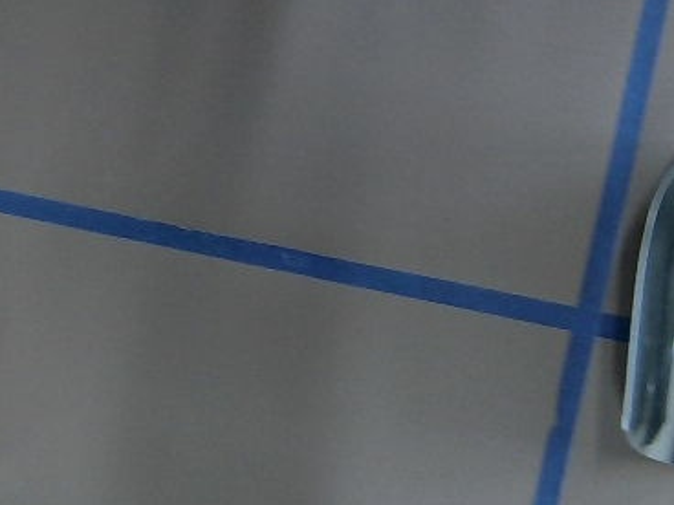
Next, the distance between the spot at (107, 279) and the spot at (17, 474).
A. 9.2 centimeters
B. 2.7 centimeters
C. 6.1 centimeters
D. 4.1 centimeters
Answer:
A
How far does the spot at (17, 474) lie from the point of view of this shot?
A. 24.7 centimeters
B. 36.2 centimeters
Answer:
B
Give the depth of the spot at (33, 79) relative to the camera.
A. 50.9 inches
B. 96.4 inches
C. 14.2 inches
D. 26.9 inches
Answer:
C
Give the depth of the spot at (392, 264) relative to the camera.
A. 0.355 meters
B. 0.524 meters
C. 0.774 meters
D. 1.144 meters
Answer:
A
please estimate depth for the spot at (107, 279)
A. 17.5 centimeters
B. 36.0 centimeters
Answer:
B
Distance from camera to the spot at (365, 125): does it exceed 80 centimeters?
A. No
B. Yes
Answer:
A
